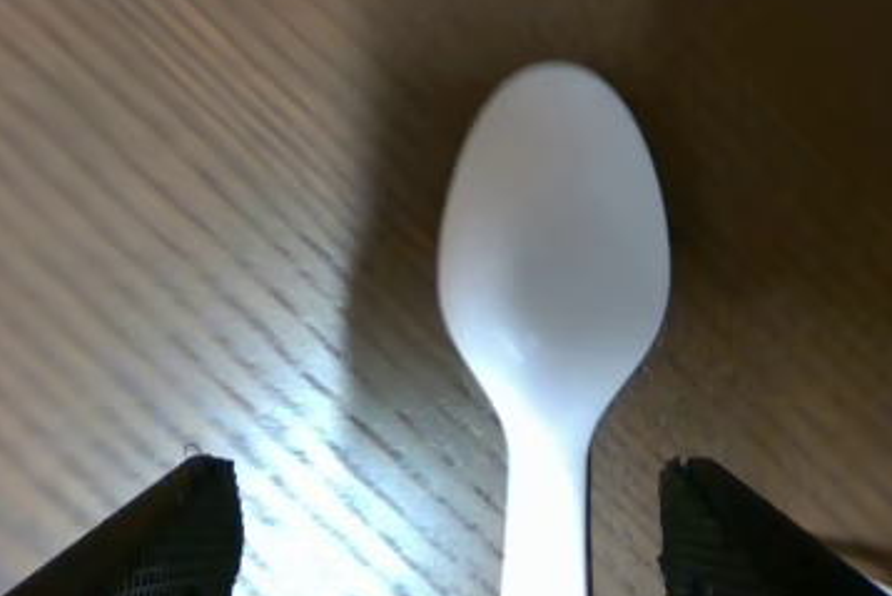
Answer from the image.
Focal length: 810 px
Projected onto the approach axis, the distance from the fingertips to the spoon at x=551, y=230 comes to 3 cm.
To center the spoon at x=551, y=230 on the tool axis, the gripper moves 2 cm to the right and 2 cm up.
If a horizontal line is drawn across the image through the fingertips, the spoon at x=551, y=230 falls above it.
